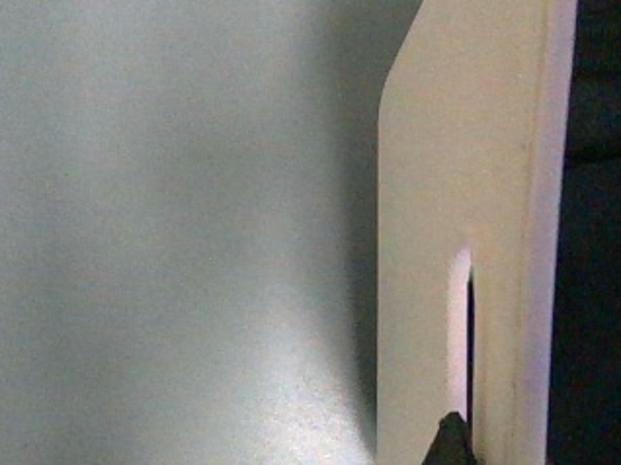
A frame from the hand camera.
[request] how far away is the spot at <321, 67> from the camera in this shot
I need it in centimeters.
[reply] 33.9
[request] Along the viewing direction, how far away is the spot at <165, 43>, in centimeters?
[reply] 34.1
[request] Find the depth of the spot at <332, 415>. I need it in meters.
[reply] 0.338
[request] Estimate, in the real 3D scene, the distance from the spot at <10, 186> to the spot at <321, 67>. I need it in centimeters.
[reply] 13.9
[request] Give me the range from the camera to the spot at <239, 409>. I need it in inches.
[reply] 13.3
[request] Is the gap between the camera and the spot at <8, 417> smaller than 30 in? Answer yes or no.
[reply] yes
